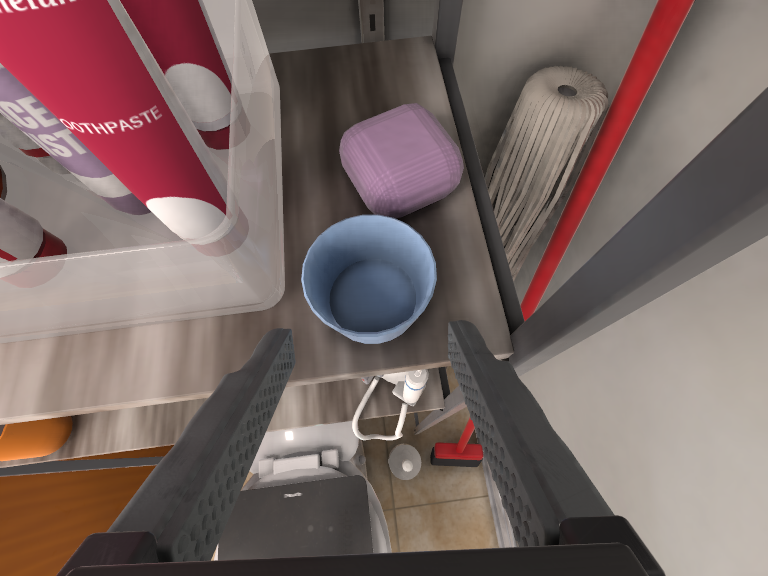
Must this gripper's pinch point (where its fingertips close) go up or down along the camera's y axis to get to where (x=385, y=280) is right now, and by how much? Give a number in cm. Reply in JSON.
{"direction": "up", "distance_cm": 2.8}

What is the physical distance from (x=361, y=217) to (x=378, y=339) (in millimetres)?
58

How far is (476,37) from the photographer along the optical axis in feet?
1.055

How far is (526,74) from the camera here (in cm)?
36.1

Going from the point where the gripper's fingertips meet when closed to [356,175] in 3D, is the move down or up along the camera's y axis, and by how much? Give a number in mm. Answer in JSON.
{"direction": "up", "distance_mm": 83}

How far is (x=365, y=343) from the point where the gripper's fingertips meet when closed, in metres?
0.022

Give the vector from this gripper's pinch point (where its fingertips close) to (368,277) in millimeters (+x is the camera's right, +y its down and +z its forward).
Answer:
(-3, -29, 36)

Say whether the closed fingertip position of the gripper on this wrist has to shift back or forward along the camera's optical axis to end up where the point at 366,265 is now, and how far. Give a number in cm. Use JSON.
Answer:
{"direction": "forward", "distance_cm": 3.9}

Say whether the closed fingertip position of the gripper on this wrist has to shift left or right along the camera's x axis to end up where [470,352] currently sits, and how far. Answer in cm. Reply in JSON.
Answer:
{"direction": "right", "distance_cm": 3.6}

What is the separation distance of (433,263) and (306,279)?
0.057 meters

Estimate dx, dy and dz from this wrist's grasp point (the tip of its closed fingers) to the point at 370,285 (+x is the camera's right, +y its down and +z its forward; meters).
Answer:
(-0.001, -0.025, 0.035)

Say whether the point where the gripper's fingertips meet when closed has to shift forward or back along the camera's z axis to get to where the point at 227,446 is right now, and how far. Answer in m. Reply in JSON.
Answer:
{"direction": "back", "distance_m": 0.072}

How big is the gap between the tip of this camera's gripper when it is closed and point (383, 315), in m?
0.030

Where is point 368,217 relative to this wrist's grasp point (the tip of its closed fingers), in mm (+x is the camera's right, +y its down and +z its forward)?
(-2, -57, 13)

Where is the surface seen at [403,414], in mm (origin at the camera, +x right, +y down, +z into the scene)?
(21, 134, 405)

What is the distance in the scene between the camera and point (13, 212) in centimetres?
18.1

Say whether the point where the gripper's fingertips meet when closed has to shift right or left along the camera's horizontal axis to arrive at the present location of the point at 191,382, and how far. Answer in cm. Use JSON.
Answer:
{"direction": "left", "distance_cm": 8.9}

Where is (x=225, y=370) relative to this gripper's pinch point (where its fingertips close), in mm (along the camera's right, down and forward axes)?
(-73, 17, 23)

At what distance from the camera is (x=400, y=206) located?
19.9cm

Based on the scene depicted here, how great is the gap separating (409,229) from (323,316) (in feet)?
0.184
